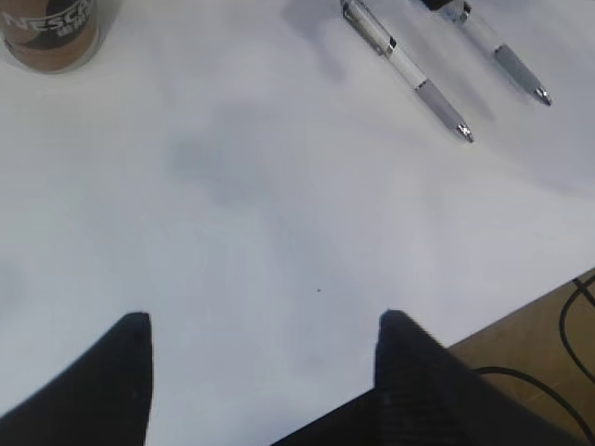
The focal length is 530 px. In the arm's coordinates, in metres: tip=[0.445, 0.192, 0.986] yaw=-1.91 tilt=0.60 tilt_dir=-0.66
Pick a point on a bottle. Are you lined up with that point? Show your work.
Bottle: at (41, 7)
Spot straight below the gripper: (185, 329)
Offset right in the image ≈ -0.082 m
Offset up in the image ≈ 0.157 m
Image right, in the arm's axes = (cos(yaw), sin(yaw)) = (cos(-1.91), sin(-1.91)) = (-0.333, -0.943)
Image up, in the arm's axes = (-sin(yaw), cos(yaw)) = (0.943, -0.333)
Move = offset right × image right + offset up × image up = -0.082 × (-0.333, -0.943) + 0.157 × (0.943, -0.333) = (0.175, 0.025) m
New position = tip + move = (0.445, 0.192) + (0.175, 0.025) = (0.620, 0.217) m
Distance to move = √(0.175² + 0.025²) = 0.177 m
Lined up (within 0.02 m)? 0.177 ≥ 0.02, so no
